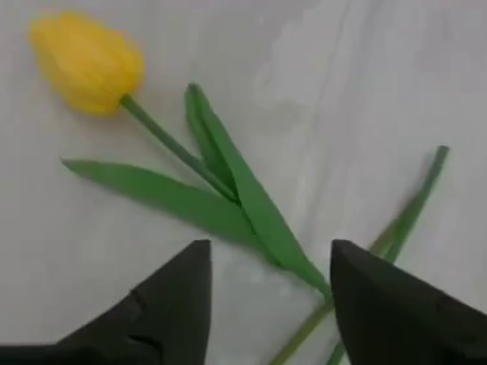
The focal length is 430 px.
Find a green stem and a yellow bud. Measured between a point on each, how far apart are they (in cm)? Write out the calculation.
Green stem: at (305, 328), depth: about 18.5 cm
Yellow bud: at (84, 63), depth: about 16.8 cm
Offset across the image: about 14.3 cm
Depth offset = 18.5 - 16.8 = 1.7 cm
Straight-line distance = sqrt(offset across the image^2 + depth offset^2) = sqrt(14.3^2 + 1.7^2) = 14.4 cm
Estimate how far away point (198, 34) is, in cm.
20.5
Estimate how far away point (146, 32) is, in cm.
20.1
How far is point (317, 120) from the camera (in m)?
0.205
